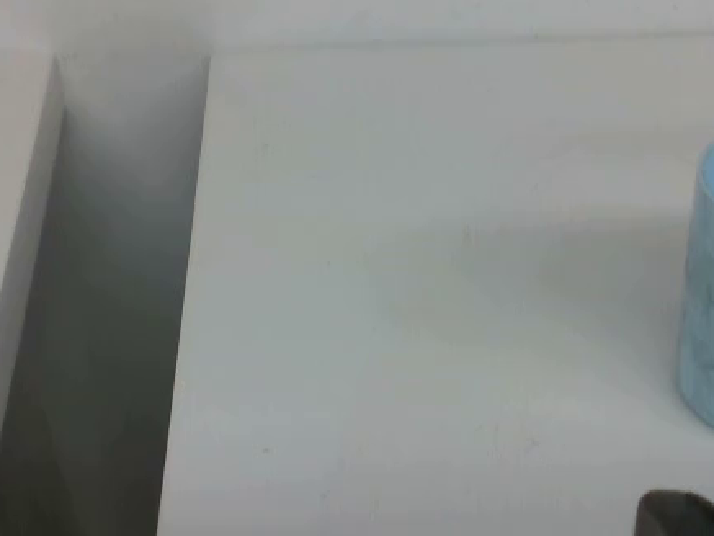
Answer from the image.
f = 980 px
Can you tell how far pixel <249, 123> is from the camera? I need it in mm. 527 millimeters
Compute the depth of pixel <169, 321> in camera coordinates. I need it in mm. 719 millimeters
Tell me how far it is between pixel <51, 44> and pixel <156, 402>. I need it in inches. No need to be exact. 12 inches
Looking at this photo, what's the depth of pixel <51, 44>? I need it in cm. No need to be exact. 58 centimeters
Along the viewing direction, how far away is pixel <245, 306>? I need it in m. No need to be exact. 0.41 meters
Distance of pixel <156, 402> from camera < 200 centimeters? yes
